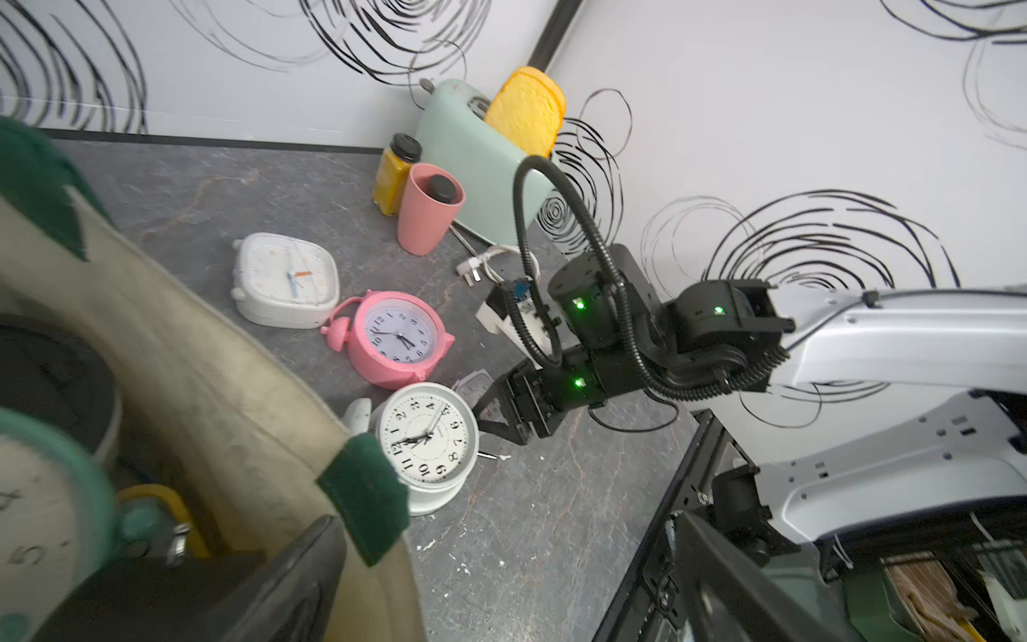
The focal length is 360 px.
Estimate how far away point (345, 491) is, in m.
0.139
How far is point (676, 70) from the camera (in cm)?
61.8
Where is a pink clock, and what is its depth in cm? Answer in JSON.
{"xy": [397, 337], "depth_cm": 41.6}
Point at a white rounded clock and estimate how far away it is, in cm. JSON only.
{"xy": [422, 424], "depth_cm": 35.6}
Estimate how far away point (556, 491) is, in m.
0.442
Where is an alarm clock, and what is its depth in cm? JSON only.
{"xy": [286, 277], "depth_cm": 37.7}
